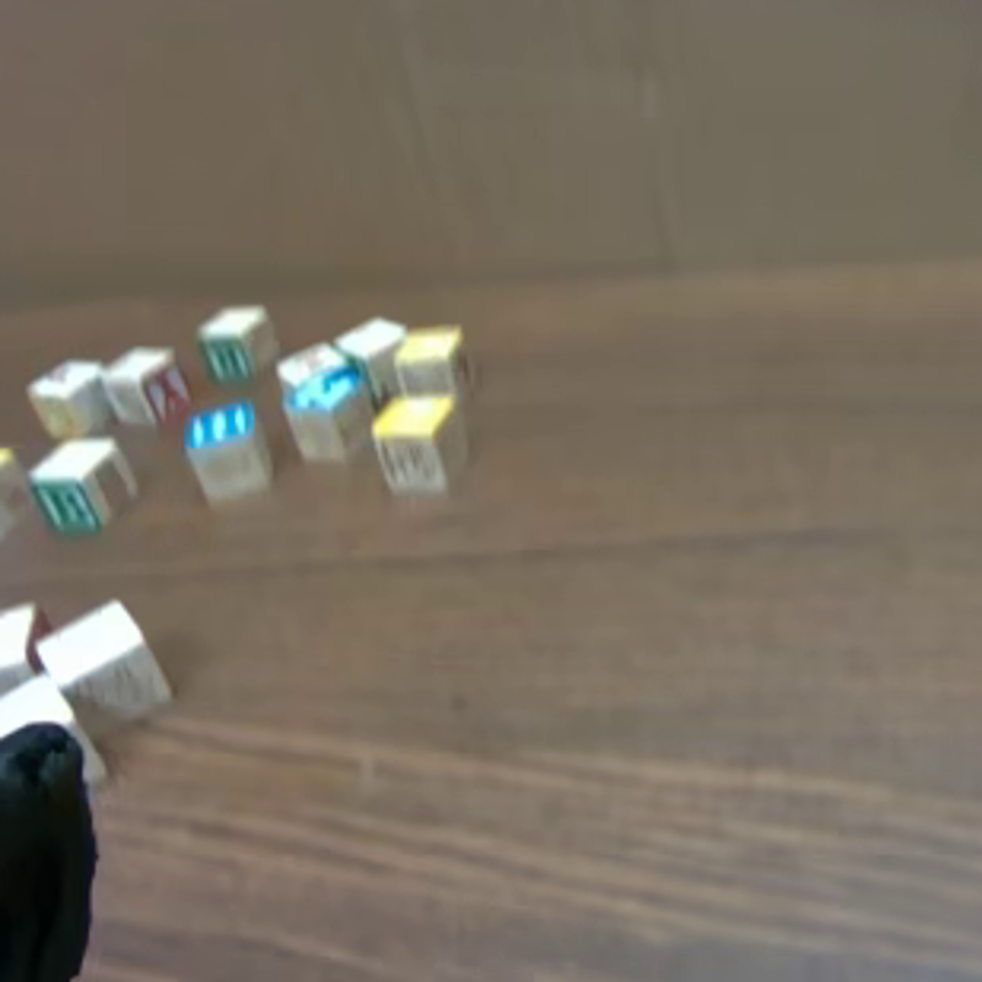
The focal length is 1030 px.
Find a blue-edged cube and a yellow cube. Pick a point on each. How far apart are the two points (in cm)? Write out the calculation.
Blue-edged cube: pixel (224, 443), depth ~ 47.6 cm
Yellow cube: pixel (421, 427), depth ~ 45.2 cm
Offset across the image ~ 9.6 cm
Depth offset = 47.6 - 45.2 = 2.4 cm
Straight-line distance = sqrt(offset across the image**2 + depth offset**2) = sqrt(9.6**2 + 2.4**2) = 9.9 cm
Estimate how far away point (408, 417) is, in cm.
46.0
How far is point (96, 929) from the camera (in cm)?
28.9
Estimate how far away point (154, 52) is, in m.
0.680
